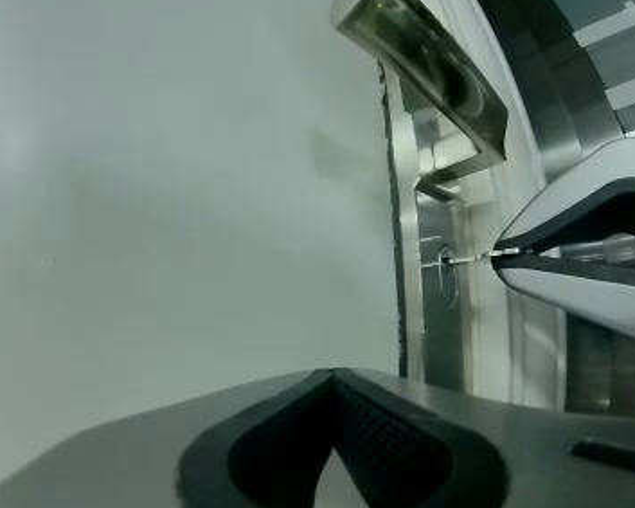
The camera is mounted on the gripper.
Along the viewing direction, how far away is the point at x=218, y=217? 0.096 m.
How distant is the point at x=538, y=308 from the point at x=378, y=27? 0.234 m.
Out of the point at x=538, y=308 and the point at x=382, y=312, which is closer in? The point at x=382, y=312.
